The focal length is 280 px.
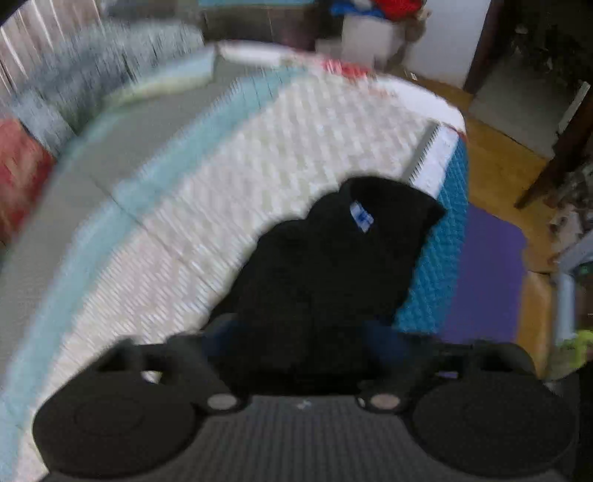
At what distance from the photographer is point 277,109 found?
1.368ft

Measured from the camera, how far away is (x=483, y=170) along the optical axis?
1.091m

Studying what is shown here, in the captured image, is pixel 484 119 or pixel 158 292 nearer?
pixel 158 292

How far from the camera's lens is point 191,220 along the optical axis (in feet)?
1.099

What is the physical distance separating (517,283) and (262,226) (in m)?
0.964

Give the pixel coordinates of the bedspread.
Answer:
[259,155]

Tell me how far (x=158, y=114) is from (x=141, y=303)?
37.5 centimetres

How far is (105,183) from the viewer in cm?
37.0

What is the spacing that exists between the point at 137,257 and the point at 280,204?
199mm

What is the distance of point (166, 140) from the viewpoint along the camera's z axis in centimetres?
40.3

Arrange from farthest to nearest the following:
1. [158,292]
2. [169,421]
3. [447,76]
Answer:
[447,76], [158,292], [169,421]

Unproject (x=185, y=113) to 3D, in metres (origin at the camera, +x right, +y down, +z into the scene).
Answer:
(-0.221, -0.264, 0.432)

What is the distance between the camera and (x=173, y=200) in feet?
1.149

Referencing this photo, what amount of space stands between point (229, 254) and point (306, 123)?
0.241 m

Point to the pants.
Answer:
[333, 267]

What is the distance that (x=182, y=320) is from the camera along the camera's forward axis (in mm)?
278

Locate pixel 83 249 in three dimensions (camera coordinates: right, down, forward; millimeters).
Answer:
(-331, -8, 320)

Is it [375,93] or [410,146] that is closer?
[410,146]

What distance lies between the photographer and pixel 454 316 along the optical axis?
73.4cm
